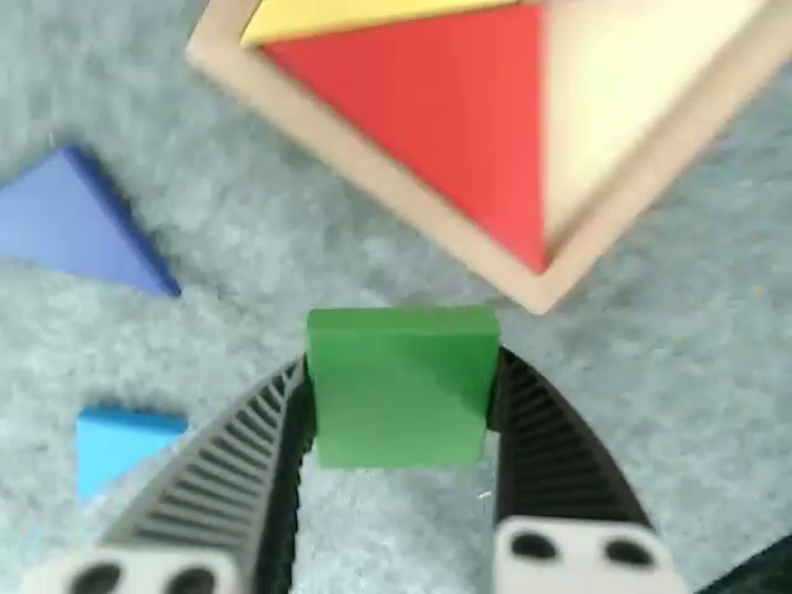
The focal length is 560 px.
1. Imagine walking toward the camera from a point far beyond both objects along its line of sight. Which would you reach second, the green square seen at (402, 376) or the light blue triangle seen at (116, 439)?
a) the light blue triangle
b) the green square
b
2. Which direction, right or left in the image, do you nudge the red triangle seen at (443, 89) to move it farther from the light blue triangle seen at (116, 439)?
a) left
b) right
b
3. Suppose the frame were flipped horizontally; would the green square seen at (402, 376) then be leftward of the light blue triangle seen at (116, 439)?
a) yes
b) no
a
4. True or false: from the camera, it is false that the dark blue triangle seen at (64, 219) is left of the green square seen at (402, 376)?
a) false
b) true
a
